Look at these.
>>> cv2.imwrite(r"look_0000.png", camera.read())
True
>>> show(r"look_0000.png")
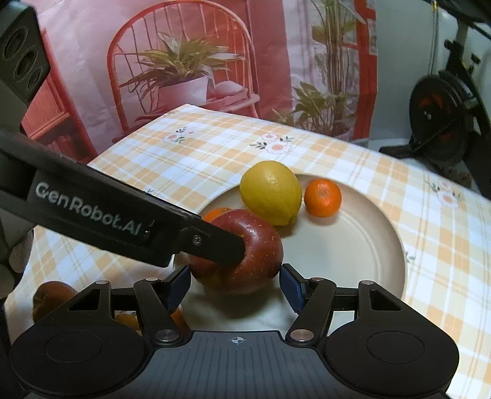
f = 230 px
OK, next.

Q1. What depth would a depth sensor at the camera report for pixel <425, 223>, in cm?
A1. Around 19.2 cm.

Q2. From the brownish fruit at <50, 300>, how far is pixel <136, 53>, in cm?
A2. Around 59.8 cm.

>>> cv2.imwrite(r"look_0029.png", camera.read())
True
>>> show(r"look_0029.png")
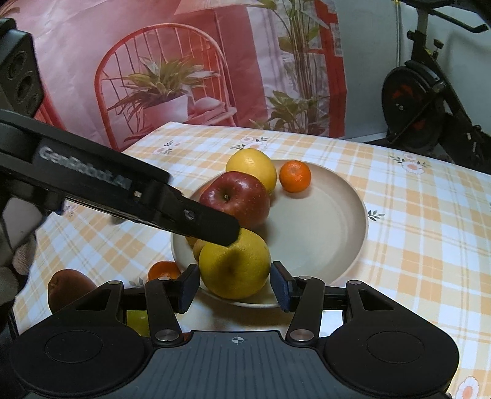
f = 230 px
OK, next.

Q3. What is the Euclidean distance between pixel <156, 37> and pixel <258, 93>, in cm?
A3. Around 38.9 cm.

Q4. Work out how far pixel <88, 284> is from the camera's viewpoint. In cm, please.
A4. Around 18.9 cm.

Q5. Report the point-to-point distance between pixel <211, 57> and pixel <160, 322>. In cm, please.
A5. Around 72.6 cm.

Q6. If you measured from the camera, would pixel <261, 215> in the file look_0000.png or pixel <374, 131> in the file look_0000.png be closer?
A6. Pixel <261, 215> in the file look_0000.png.

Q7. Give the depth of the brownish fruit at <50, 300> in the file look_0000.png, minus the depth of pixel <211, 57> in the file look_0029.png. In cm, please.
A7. -43.1 cm.

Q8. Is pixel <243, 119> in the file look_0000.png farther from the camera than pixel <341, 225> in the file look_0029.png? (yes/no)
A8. Yes.

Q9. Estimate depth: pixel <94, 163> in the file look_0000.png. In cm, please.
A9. Around 42.5 cm.

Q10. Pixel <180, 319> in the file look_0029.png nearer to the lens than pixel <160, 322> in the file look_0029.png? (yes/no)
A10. No.

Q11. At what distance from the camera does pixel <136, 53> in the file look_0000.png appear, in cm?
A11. Around 45.4 cm.

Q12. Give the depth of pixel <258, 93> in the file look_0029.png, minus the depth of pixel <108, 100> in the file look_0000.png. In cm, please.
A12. 18.3 cm.

